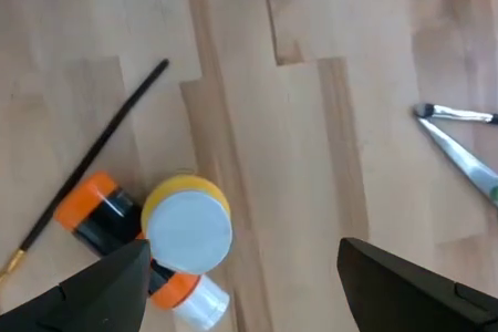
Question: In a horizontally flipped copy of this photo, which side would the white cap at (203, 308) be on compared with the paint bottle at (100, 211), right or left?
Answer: left

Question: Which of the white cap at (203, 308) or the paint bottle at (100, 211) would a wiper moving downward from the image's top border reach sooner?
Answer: the paint bottle

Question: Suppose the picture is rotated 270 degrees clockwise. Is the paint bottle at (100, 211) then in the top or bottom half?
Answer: bottom

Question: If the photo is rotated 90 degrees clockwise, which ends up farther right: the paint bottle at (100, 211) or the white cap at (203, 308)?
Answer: the paint bottle

